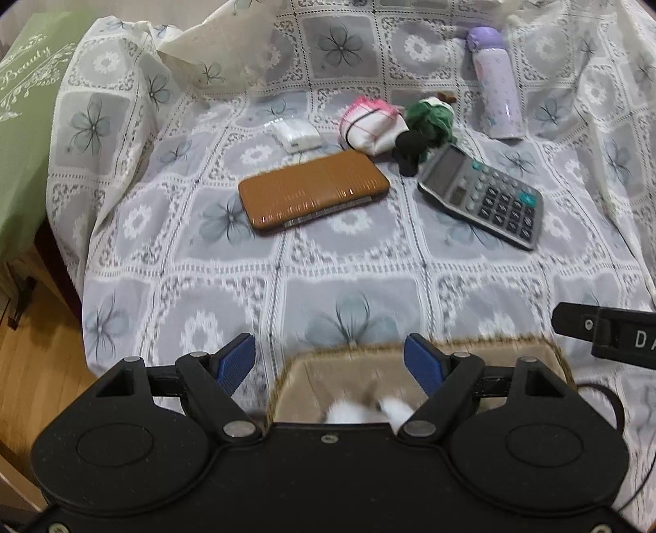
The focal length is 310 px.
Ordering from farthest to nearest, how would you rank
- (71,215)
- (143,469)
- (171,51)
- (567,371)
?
(171,51) > (71,215) > (567,371) > (143,469)

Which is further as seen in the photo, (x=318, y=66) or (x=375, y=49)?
(x=318, y=66)

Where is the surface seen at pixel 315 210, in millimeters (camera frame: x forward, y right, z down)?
(293, -15, -55)

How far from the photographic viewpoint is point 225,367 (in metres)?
0.103

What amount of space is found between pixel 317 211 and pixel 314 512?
0.898ft

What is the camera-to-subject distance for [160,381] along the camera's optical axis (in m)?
0.085

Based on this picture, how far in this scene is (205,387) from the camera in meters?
0.075

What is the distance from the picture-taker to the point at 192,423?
5.8cm

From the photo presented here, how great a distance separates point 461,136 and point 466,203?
18.2 cm

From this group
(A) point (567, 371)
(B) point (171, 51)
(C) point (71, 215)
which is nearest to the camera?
(A) point (567, 371)

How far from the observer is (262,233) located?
28.8 cm

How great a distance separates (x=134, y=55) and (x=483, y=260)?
552 mm

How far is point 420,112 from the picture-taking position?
35.1 cm

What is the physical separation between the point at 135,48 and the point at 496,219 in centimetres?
56.2

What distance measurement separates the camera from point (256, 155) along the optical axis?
0.384 metres

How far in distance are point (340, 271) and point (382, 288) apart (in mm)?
38

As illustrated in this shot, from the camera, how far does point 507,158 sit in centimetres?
37.4

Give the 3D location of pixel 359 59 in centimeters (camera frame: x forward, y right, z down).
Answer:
(39.0, 4.3, -32.0)

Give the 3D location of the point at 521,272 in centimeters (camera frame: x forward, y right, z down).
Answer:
(24.3, 17.5, 0.5)

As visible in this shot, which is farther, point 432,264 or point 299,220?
point 299,220

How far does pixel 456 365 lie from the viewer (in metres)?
0.096

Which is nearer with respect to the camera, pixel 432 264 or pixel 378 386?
pixel 378 386

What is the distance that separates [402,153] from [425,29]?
253 millimetres
